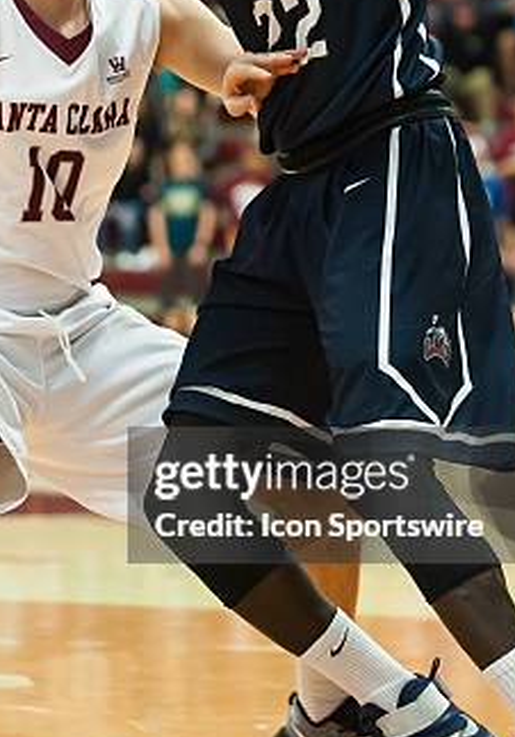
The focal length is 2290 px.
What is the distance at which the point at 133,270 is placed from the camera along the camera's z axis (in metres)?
16.7

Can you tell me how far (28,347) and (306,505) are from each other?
706mm

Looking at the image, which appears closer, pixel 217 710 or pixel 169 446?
pixel 169 446

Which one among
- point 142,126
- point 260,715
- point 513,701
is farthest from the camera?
point 142,126

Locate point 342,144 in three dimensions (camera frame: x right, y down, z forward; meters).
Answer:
(0.17, -0.45, 4.64)

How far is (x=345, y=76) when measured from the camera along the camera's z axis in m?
4.60

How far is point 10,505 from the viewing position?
4.95 m

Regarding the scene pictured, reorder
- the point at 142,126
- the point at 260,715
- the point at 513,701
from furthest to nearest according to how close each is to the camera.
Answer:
the point at 142,126, the point at 260,715, the point at 513,701

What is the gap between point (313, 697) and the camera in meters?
5.11

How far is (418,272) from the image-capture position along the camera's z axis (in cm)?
452

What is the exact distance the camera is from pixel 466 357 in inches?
179

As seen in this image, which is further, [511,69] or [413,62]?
[511,69]

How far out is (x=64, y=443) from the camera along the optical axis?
204 inches

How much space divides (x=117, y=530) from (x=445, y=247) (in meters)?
5.71

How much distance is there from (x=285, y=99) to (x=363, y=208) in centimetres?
29

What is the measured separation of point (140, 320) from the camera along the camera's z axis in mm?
5356

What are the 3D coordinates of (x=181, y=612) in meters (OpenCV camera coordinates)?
(-0.26, 0.81, 7.70)

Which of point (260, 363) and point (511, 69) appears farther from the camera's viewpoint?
point (511, 69)

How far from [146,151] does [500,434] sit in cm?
1340

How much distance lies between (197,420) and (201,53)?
101 cm

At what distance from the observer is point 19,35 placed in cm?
504

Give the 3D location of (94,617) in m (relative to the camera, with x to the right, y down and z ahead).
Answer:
(-0.54, 0.82, 7.58)

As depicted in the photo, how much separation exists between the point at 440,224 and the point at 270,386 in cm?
51
